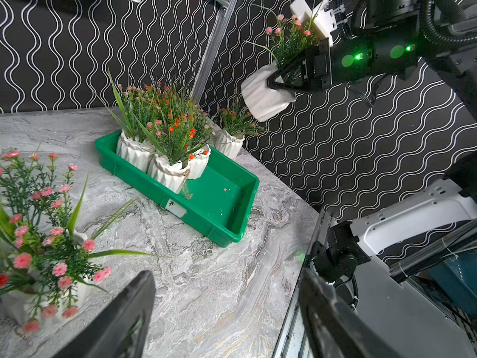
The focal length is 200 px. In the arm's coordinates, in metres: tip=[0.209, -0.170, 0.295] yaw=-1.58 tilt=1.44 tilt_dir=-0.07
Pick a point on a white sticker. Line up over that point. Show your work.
White sticker: pixel (171, 206)
Spot straight below the gripper: below the image
Gap right in the image ≈ -0.019 m
Gap up in the image ≈ 0.270 m
Image right, in the arm's axes = (cos(yaw), sin(yaw)) = (cos(-1.58), sin(-1.58)) = (-0.009, -1.000)
Image up, in the arm's axes = (-sin(yaw), cos(yaw)) = (1.000, -0.009)
Move = gap right · image right + gap up · image up = -0.019 · (-0.009, -1.000) + 0.270 · (1.000, -0.009) = (0.270, 0.017) m
Target = tip + move = (0.209, -0.170) + (0.270, 0.017) = (0.479, -0.153) m
Distance to move = √(0.270² + 0.017²) = 0.271 m
Lined up before the move (within 0.02 m)? 0.271 ≥ 0.02, so no
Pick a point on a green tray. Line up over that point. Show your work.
Green tray: pixel (217, 210)
Spot straight below the gripper: below the image
Gap right in the image ≈ 0.098 m
Gap up in the image ≈ 0.326 m
Image right, in the arm's axes = (cos(yaw), sin(yaw)) = (cos(-1.58), sin(-1.58)) = (-0.009, -1.000)
Image up, in the arm's axes = (-sin(yaw), cos(yaw)) = (1.000, -0.009)
Move = gap right · image right + gap up · image up = 0.098 · (-0.009, -1.000) + 0.326 · (1.000, -0.009) = (0.325, -0.101) m
Target = tip + move = (0.209, -0.170) + (0.325, -0.101) = (0.534, -0.271) m
Distance to move = √(0.325² + (-0.101)²) = 0.340 m
Lined up before the move (within 0.02 m)? 0.340 ≥ 0.02, so no
